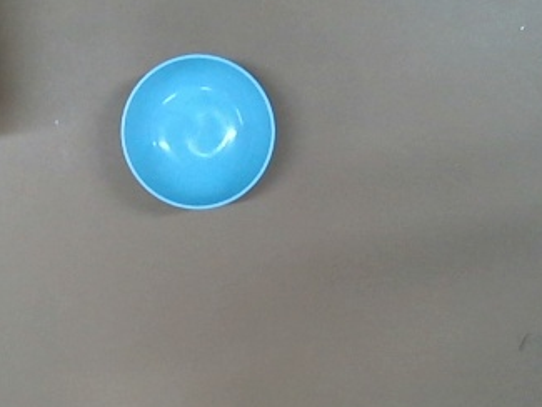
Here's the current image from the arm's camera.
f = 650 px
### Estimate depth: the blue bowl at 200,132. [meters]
0.605 m

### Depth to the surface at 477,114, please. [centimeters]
64.5 cm

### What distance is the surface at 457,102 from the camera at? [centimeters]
64.1 cm

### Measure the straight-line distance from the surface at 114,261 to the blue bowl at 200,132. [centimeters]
15.4 cm

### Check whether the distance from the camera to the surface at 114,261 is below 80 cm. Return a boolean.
true

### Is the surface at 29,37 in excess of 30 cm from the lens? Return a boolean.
true

